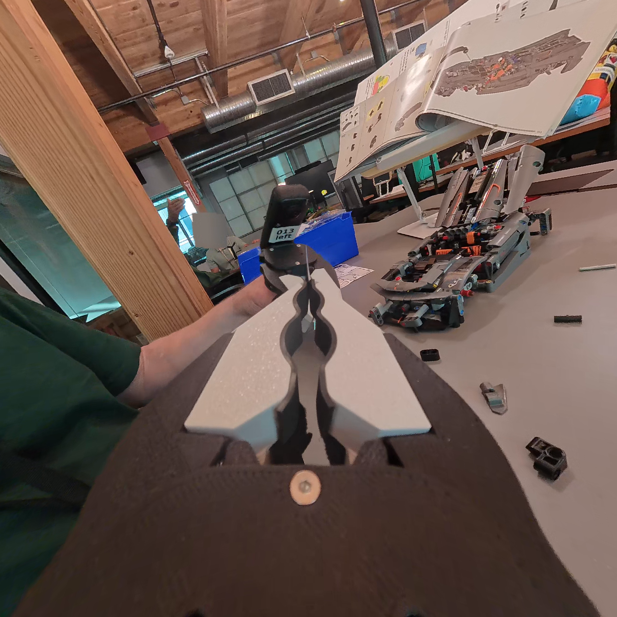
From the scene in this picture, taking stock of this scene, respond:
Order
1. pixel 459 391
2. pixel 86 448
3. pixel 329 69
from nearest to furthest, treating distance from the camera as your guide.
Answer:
1. pixel 459 391
2. pixel 86 448
3. pixel 329 69

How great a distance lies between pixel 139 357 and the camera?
1.380 ft

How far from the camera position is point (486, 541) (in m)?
0.043

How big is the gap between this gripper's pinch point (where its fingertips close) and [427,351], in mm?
145

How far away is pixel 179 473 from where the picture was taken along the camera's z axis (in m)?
0.055

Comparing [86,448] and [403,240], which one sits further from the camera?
[403,240]

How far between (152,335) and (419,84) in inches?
34.19

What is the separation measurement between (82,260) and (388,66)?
3851mm

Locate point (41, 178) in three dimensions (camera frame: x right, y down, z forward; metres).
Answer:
(-0.595, -0.289, 0.577)

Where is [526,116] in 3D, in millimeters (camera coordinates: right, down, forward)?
(316, -278, 374)

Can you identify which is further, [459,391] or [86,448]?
[86,448]

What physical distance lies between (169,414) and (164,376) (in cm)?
41.0

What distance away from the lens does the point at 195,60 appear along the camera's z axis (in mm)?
3757

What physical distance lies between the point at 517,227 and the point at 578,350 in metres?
0.180

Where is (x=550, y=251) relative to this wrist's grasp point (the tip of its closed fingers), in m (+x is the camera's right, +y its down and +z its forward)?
(0.294, -0.055, 0.162)

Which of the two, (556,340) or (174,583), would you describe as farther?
(556,340)

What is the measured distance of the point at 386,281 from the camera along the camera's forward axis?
1.009 feet

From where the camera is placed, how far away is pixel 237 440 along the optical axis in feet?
0.205

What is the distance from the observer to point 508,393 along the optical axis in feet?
0.584

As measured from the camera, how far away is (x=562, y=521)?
0.116m

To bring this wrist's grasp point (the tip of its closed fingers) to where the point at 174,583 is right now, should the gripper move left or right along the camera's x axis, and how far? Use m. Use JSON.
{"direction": "left", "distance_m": 0.021}

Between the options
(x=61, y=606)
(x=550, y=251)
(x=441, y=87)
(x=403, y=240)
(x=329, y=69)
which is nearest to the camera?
(x=61, y=606)

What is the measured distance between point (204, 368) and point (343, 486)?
0.170ft

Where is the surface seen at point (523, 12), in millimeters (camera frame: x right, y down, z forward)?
(347, -478, 417)

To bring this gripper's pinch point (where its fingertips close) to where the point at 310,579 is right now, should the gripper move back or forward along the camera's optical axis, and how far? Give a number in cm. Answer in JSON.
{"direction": "back", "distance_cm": 11.3}

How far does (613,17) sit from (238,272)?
150.7 centimetres

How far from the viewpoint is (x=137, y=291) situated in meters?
0.687
